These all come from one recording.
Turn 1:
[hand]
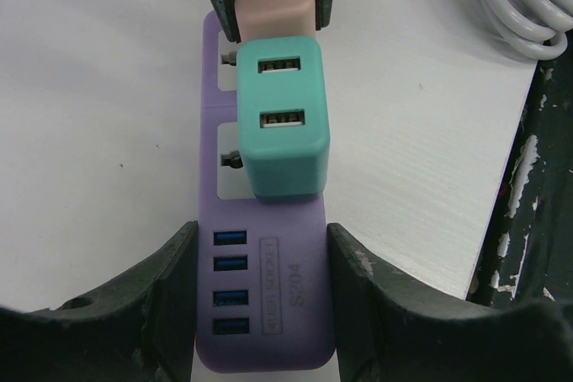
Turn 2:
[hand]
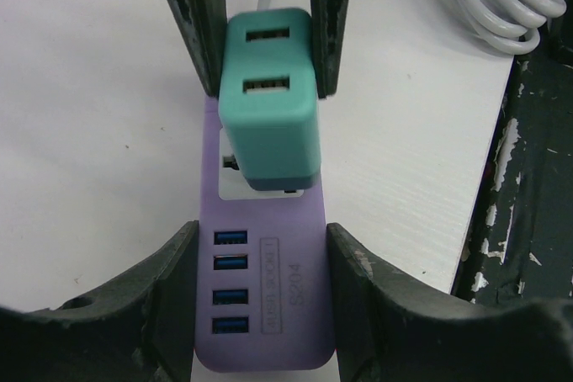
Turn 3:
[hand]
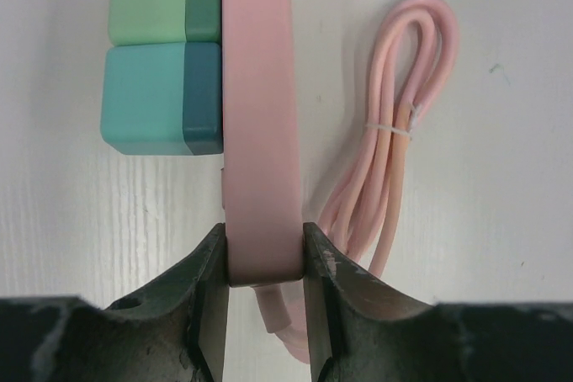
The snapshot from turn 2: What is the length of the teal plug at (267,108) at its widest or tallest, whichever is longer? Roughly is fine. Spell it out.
six centimetres

